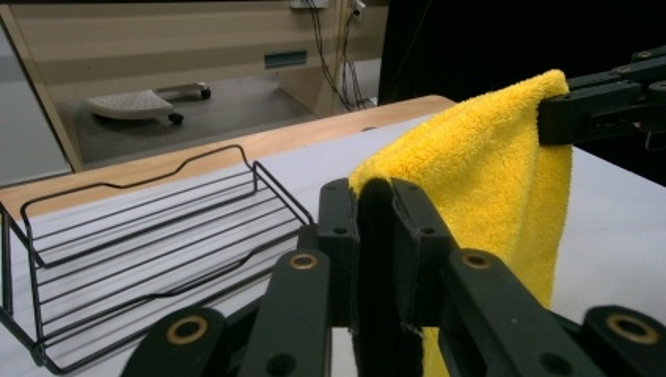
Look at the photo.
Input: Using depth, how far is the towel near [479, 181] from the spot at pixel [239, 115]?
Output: The distance is about 70.3 inches.
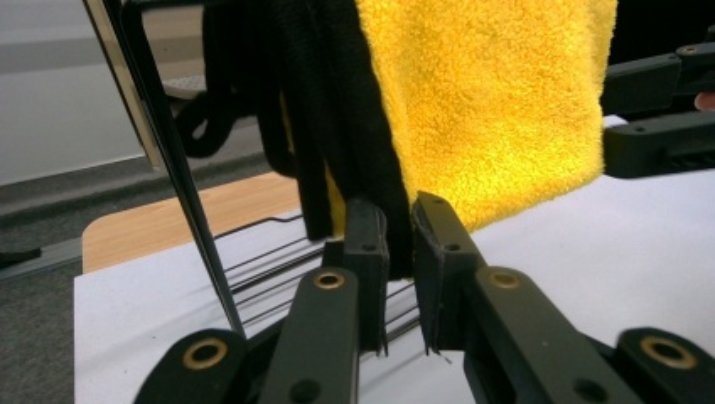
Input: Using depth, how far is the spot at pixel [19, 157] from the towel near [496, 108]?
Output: The distance is about 56.3 inches.
